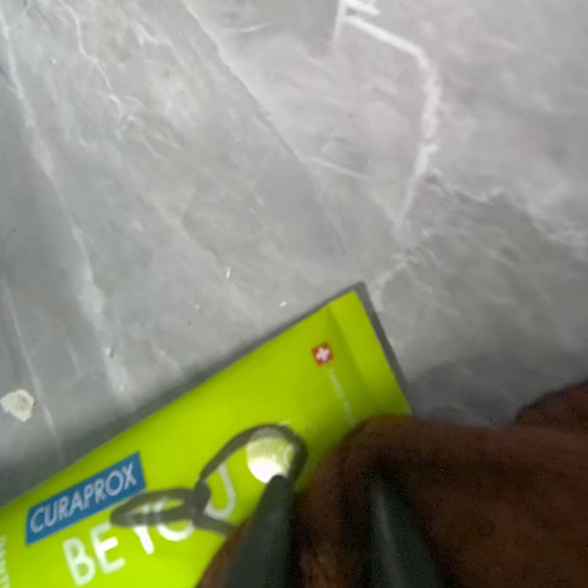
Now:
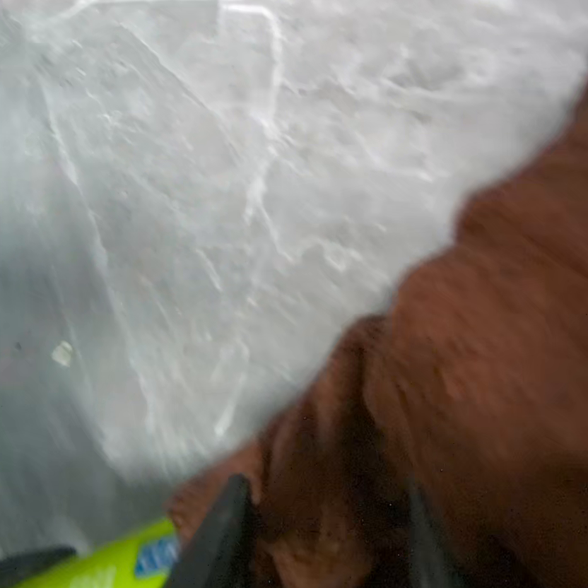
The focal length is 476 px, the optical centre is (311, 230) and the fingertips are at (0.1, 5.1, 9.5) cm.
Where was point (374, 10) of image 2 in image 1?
out of view
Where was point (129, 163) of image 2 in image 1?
[151, 185]
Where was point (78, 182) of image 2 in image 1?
[56, 178]
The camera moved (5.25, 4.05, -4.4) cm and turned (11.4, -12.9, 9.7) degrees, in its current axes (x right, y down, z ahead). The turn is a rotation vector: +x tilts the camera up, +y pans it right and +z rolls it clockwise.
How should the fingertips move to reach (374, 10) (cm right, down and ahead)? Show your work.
Same point in image 1: out of view, so can't triangulate
Depth ~ 12.0 cm
Right of the camera ~ 1.6 cm
Down from the camera ~ -5.2 cm
Offset = (right, down, depth) - fingertips = (1.6, -5.2, 12.0) - (0.1, 5.1, 9.5) = (1.5, -10.3, 2.5) cm
If I closed now, would that point be between the fingertips? no
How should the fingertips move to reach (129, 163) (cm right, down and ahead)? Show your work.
Same point in image 1: (151, 185)
Lens distortion: small
Corrected for the turn = (151, 185) rotated by (-11.4, 12.9, -9.7) degrees = (266, 298)
Disparity in x = 266 - 129 = 137 px
Pixels from centre = 266 - 311 = -45 px
Depth = (focal length * move right - pixels from centre * move ahead) / disparity = (476 * 5.25 - (-45) * (-4.4)) / 137 = (2499 - 198) / 137 = 2301 / 137 = 16.8 cm
Right of the camera ~ -6.4 cm
Down from the camera ~ -2.2 cm
Offset = (right, down, depth) - fingertips = (-6.4, -2.2, 16.8) - (0.1, 5.1, 9.5) = (-6.5, -7.3, 7.3) cm
If I closed now, would that point be between the fingertips? no
